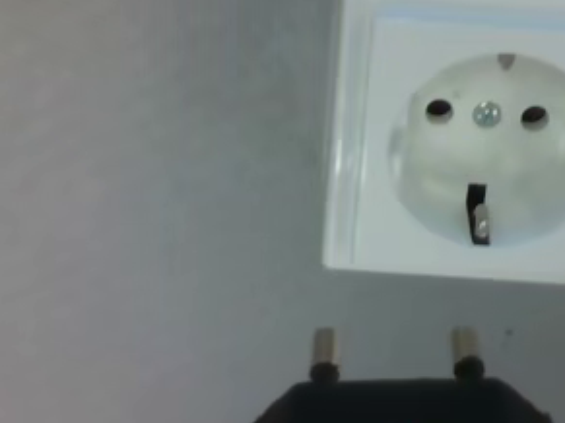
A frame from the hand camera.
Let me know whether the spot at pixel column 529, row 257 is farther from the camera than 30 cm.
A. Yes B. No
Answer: B. No
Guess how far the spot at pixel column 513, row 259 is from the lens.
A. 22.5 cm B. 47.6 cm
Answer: A. 22.5 cm
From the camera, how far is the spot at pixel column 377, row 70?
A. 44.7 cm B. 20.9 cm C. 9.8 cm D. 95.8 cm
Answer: B. 20.9 cm
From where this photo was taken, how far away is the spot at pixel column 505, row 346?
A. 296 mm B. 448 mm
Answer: A. 296 mm
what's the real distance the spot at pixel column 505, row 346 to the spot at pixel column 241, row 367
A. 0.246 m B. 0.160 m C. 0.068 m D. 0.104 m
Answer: C. 0.068 m
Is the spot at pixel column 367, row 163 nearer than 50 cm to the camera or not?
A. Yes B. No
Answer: A. Yes
